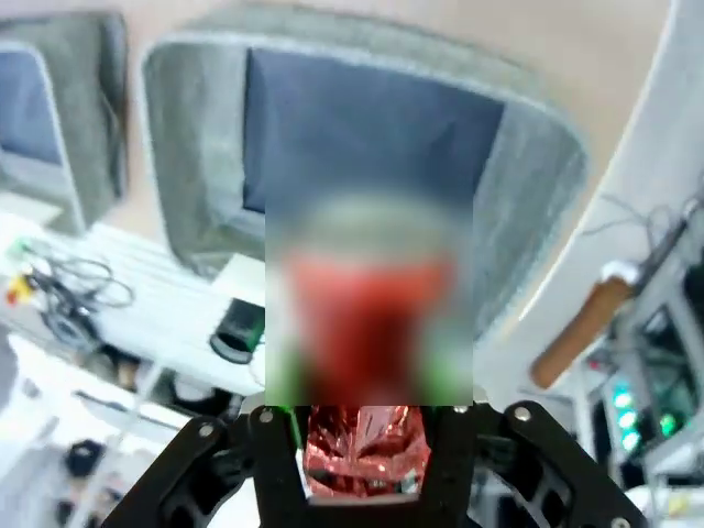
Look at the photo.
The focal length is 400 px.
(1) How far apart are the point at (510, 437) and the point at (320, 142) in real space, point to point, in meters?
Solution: 0.29 m
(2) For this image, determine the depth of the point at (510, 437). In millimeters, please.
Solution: 93 mm
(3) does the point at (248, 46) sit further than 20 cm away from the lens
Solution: yes
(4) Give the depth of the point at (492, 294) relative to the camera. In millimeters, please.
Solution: 326 mm
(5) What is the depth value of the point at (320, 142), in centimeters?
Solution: 33 cm
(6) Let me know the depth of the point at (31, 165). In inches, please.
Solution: 15 in
